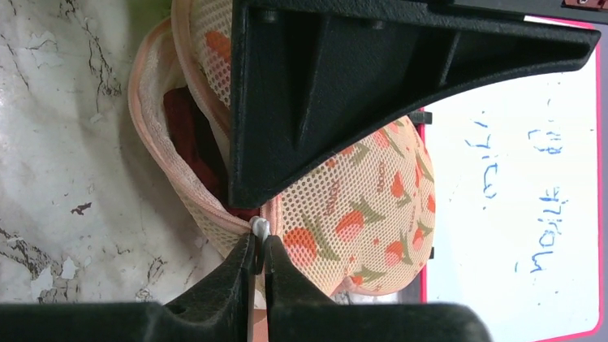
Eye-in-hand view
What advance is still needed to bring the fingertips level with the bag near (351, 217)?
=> 43 millimetres
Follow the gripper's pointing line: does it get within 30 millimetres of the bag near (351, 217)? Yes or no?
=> no
